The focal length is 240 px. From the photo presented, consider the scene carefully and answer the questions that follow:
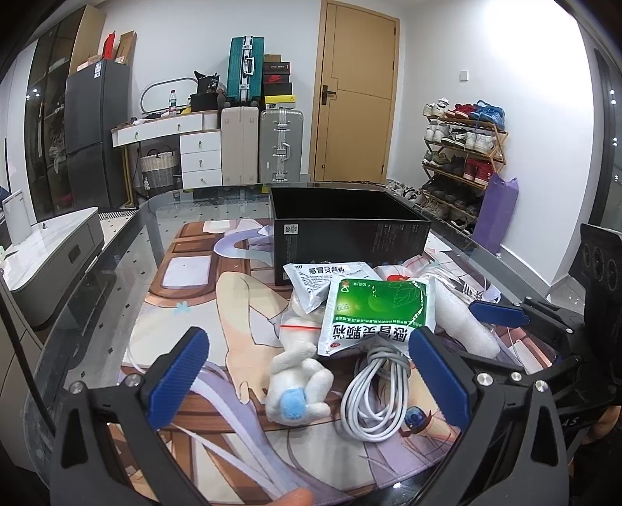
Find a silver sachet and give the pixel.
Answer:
(318, 280)

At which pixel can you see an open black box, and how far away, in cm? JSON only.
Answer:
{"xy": [350, 226], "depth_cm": 22.8}

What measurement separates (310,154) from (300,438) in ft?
8.200

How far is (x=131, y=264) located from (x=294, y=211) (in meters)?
0.259

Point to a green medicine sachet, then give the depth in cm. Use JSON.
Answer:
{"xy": [377, 314], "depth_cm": 15.5}

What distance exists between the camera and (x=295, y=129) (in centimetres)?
168.4

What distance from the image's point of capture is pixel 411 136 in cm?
210.2

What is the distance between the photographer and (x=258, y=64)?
1.373 m

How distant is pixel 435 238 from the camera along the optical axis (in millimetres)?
392

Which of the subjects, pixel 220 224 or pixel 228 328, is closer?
pixel 228 328

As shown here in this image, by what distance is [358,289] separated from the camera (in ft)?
0.567

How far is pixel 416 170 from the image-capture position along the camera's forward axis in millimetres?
2136

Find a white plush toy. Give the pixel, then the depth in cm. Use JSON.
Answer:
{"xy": [300, 389], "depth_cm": 12.7}

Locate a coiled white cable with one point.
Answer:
[377, 400]

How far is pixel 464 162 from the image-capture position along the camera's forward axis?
1376 millimetres

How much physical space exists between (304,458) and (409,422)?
0.244 feet

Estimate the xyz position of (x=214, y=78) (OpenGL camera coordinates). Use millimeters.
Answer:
(-740, 1409, -1356)

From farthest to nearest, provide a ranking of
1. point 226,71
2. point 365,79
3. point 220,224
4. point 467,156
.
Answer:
point 365,79
point 226,71
point 467,156
point 220,224

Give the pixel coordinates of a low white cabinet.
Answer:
(58,249)

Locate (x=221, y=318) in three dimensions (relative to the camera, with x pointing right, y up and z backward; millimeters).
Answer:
(-79, -53, -200)

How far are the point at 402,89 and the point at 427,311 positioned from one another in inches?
112.26

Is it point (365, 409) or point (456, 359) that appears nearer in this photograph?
point (456, 359)

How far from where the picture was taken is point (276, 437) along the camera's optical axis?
115 mm
